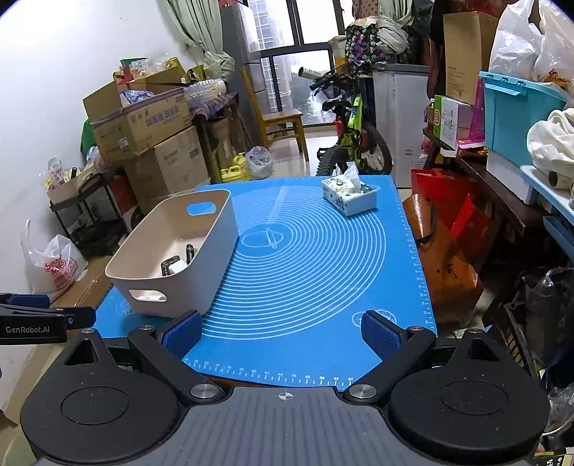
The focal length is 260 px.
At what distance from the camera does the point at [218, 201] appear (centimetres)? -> 61.4 centimetres
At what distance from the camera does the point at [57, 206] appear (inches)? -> 38.0 inches
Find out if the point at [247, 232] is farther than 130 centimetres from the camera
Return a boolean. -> false
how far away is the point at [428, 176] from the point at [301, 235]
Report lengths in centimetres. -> 83.3 centimetres
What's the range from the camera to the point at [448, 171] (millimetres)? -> 1133 millimetres
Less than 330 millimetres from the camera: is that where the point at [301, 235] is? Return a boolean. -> false
